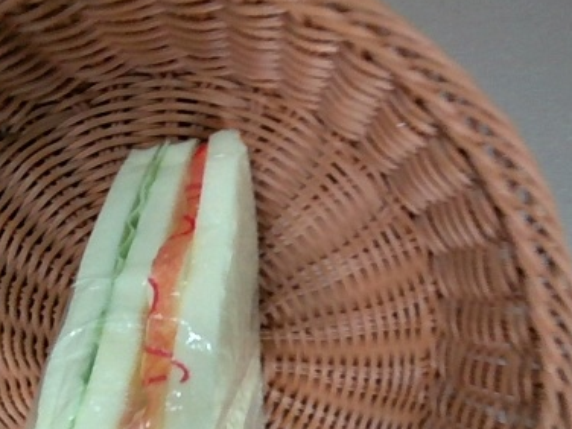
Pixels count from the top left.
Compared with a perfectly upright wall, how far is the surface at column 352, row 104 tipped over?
30°
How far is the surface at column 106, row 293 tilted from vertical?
41°
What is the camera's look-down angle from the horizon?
83°
